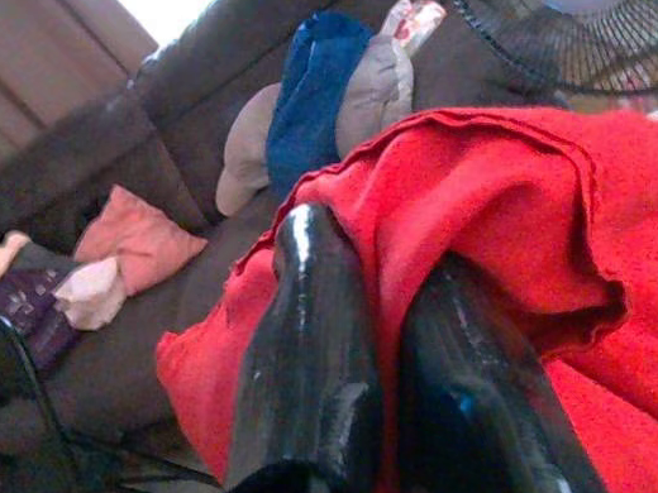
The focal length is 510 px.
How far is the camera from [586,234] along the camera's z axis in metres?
0.07

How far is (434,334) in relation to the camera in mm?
61

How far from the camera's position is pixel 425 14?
1.03 m

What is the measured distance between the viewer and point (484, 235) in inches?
2.84

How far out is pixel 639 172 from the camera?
82mm

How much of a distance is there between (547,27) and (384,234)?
54.6 cm

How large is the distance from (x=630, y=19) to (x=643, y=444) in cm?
47.4

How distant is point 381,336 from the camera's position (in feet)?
0.23

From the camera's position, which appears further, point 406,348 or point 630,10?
point 630,10

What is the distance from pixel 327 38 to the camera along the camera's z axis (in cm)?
95.3

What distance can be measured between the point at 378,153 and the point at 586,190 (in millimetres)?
34

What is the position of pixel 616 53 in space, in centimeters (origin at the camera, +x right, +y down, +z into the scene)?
(28.3, -19.0, 50.0)

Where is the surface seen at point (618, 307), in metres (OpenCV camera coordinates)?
(0.047, 0.010, 0.083)

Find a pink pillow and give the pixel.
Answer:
[134,242]

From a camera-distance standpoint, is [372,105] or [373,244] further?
[372,105]

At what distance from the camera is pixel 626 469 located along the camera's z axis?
87mm
